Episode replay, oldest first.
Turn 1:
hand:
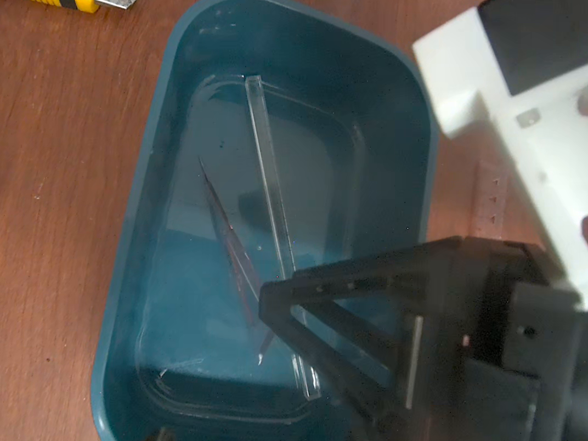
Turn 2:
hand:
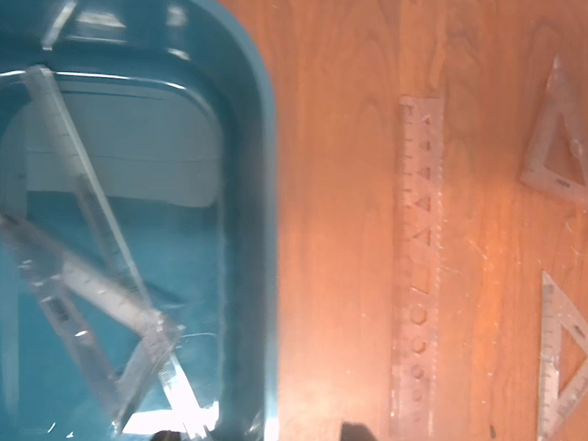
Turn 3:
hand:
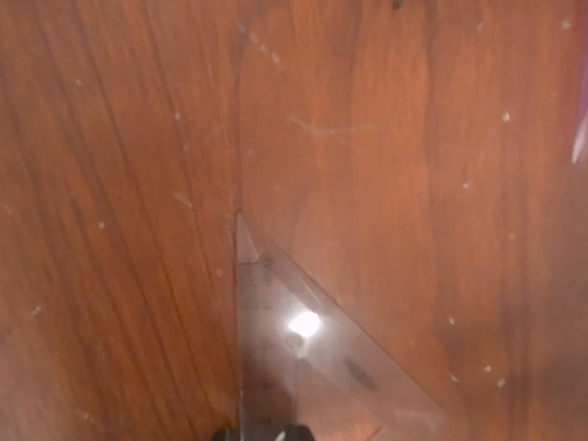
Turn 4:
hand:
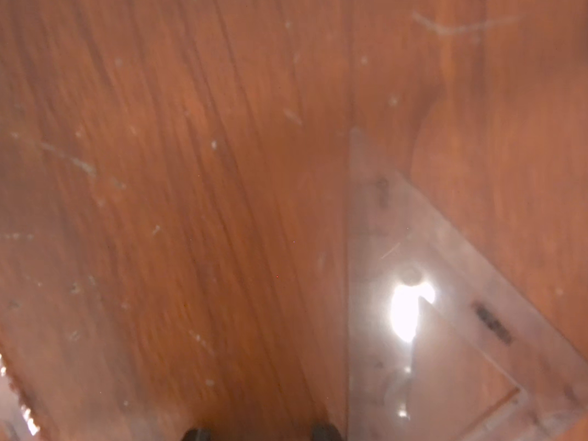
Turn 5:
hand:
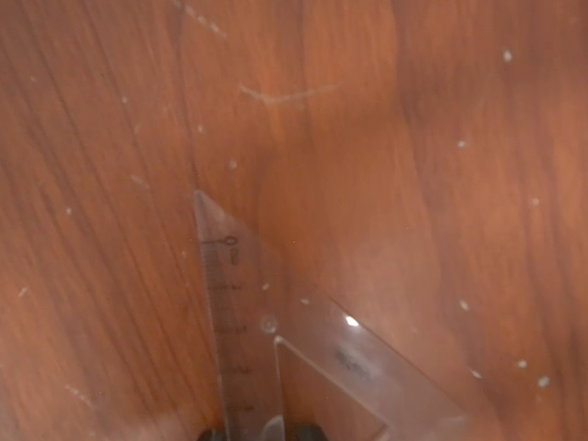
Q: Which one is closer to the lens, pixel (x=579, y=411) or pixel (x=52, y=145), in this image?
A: pixel (x=52, y=145)
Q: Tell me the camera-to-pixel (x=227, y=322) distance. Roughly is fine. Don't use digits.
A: nine centimetres
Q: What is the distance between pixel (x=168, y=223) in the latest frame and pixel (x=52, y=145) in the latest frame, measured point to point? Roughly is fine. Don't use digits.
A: three centimetres
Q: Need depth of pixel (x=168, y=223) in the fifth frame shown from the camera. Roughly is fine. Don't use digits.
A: eight centimetres
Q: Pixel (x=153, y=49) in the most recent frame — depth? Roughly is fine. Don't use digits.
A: seven centimetres
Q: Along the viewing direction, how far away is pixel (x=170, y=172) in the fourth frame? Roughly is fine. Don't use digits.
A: eight centimetres
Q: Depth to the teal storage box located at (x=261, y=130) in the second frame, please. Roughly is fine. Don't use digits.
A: fifteen centimetres
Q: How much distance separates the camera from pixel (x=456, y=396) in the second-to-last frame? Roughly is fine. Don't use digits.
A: ten centimetres
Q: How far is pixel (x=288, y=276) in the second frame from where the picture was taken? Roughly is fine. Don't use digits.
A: twenty-two centimetres
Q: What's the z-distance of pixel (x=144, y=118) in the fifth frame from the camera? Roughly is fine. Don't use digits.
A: eight centimetres
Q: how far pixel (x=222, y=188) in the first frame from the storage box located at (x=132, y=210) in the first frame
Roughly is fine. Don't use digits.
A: nine centimetres
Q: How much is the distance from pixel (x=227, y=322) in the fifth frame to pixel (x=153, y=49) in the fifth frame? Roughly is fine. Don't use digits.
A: six centimetres
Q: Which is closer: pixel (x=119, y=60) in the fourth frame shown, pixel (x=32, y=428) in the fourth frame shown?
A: pixel (x=119, y=60) in the fourth frame shown
